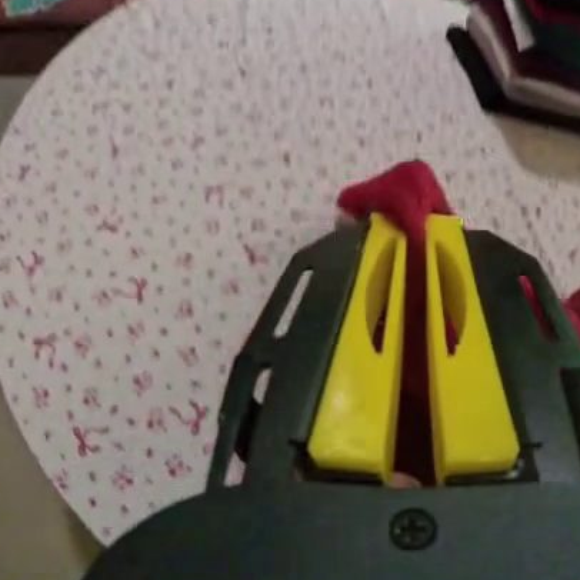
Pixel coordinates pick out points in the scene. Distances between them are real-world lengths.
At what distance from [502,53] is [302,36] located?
37.2cm

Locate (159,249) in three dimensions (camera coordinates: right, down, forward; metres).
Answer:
(-0.136, -0.038, 0.416)

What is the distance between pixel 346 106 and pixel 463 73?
320mm

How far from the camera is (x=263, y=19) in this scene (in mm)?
662

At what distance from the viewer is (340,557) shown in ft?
0.17

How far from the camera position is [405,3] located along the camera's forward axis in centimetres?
80.2

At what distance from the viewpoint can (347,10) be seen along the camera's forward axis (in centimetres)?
72.8

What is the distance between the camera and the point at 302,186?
47.5 centimetres

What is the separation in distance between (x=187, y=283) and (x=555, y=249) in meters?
0.47

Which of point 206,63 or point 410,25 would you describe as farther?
point 410,25

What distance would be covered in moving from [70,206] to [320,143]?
1.052 ft

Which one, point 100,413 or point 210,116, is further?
point 210,116

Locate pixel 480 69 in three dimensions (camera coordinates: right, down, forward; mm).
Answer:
(351, -425, 631)

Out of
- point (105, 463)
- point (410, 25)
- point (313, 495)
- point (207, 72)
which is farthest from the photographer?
point (410, 25)

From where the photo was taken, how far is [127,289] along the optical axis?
39.2 cm

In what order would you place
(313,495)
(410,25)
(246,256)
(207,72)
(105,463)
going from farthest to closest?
(410,25) → (207,72) → (246,256) → (105,463) → (313,495)

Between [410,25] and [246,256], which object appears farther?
[410,25]

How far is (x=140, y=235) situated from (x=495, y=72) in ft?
2.14

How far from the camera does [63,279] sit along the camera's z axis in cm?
38.7

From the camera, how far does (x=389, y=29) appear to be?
71.5 cm

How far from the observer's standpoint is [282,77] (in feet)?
1.89

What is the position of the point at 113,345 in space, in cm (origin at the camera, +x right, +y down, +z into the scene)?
(-16.3, 5.3, 36.6)

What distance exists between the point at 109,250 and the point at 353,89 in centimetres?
43.7
